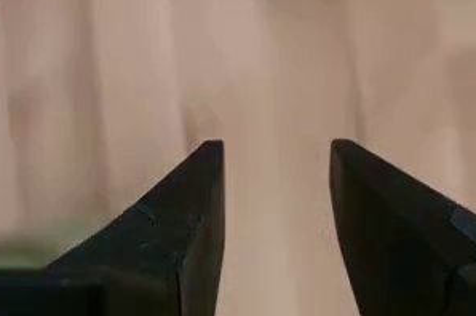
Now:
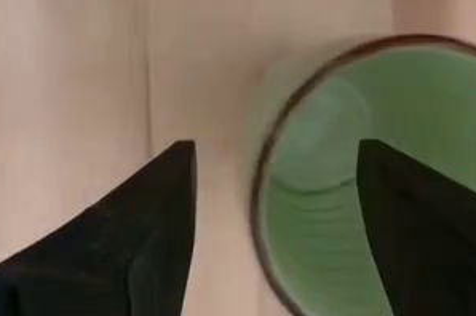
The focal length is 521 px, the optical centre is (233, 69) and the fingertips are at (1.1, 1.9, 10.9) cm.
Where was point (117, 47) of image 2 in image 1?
[326, 47]
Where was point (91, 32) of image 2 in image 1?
[304, 37]
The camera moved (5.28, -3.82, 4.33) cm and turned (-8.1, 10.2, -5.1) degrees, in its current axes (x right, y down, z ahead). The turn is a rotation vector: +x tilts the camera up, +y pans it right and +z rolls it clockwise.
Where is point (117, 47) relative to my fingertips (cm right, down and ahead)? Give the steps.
In image 1: (326, 47)
Lens distortion: small
Corrected for the turn = (326, 47) rotated by (8.1, -10.2, 5.1) degrees = (238, -23)
Shift in x = 238 - 117 = 121 px
Pixels from centre = 238 - 233 = 5 px
Depth = (focal length × move right - pixels from centre × move ahead) / shift = (521 × 5.28 - 5 × 4.33) / 121 = (2750.88 - 21.65) / 121 = 2729.23 / 121 = 22.6 cm
Right of the camera = (x - centre x) × depth / focal length = (117 - 233) × 22.6 / 521 = -5.0 cm
Down from the camera = (y - centre y) × depth / focal length = (47 - 69) × 22.6 / 521 = -1.0 cm
Offset = (right, down, depth) - fingertips = (-5.0, -1.0, 22.6) - (1.1, 1.9, 10.9) = (-6.1, -2.9, 11.7) cm
Between the fingers? no
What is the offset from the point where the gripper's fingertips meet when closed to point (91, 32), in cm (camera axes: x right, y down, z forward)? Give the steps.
In image 1: (304, 37)
Lens distortion: small
Corrected for the turn = (304, 37) rotated by (8.1, -10.2, 5.1) degrees = (217, -35)
Shift in x = 217 - 91 = 126 px
Pixels from centre = 217 - 233 = -16 px
Depth = (focal length × move right - pixels from centre × move ahead) / shift = (521 × 5.28 - (-16) × 4.33) / 126 = (2750.88 - (-69.28)) / 126 = 2820.16 / 126 = 22.4 cm
Right of the camera = (x - centre x) × depth / focal length = (91 - 233) × 22.4 / 521 = -6.1 cm
Down from the camera = (y - centre y) × depth / focal length = (32 - 69) × 22.4 / 521 = -1.6 cm
Offset = (right, down, depth) - fingertips = (-6.1, -1.6, 22.4) - (1.1, 1.9, 10.9) = (-7.2, -3.5, 11.5) cm
Between the fingers? no
